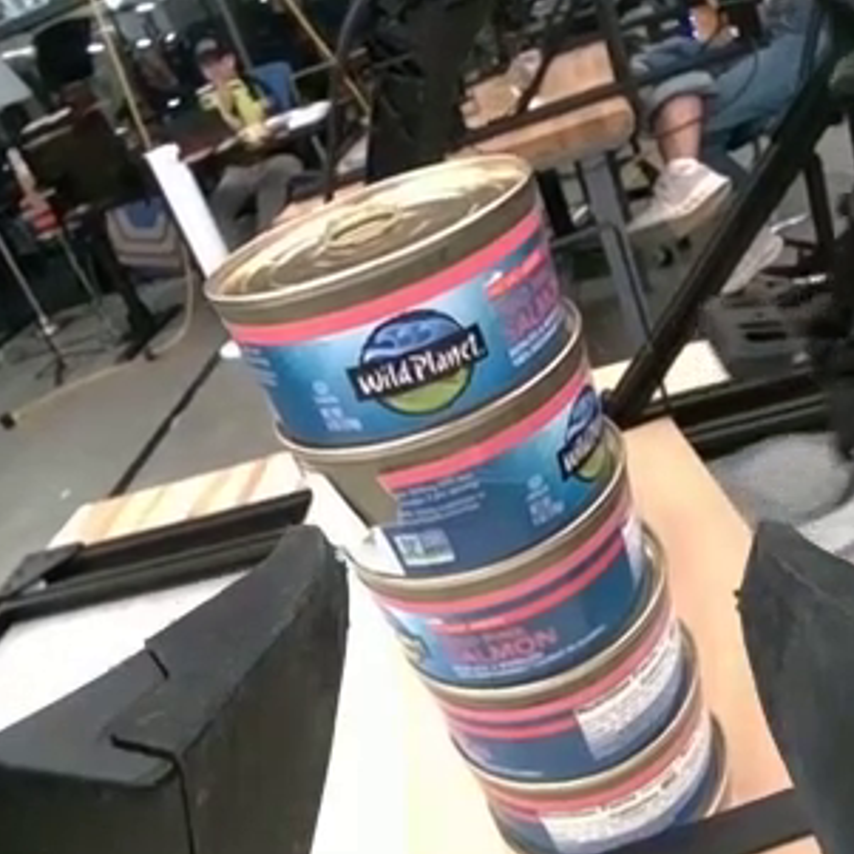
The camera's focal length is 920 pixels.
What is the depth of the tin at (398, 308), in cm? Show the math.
Physical size ≈ 5.6 cm
Edge pixels: (254, 366), (547, 249)
Size in pixels = √((547 - 254)² + (366 - 249)²) = 315 px
Distance from the camera = focal length · physical size / size in pixels = 920 · 5.6 / 315 = 16.4 cm
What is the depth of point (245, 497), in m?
0.830
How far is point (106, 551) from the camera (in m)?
0.825
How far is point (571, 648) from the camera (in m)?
0.191
